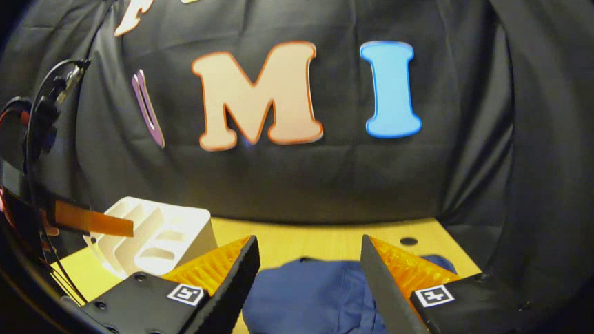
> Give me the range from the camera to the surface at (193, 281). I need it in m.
Roughly 0.084 meters.
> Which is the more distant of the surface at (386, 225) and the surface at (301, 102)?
The surface at (386, 225).
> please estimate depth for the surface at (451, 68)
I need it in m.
Roughly 0.448 meters.
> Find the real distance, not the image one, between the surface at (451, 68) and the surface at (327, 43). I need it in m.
Roughly 0.367 meters.
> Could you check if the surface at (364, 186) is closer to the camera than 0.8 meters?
Yes.
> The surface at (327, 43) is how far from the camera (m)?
Roughly 0.483 meters.
